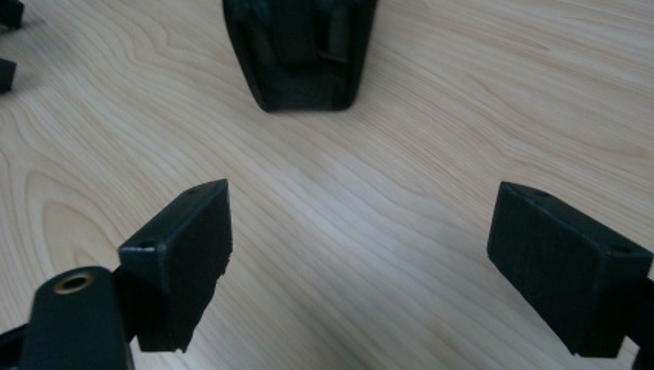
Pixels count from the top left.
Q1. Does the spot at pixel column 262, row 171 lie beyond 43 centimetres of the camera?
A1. no

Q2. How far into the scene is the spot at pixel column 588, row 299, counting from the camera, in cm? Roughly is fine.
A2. 7 centimetres

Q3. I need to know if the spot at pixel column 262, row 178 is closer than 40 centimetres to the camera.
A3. yes

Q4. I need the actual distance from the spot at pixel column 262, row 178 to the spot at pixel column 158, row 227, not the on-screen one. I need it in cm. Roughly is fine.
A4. 10 centimetres

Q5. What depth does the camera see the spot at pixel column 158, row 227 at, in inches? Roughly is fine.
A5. 3 inches

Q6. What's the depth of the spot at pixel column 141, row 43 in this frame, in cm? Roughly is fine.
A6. 26 centimetres

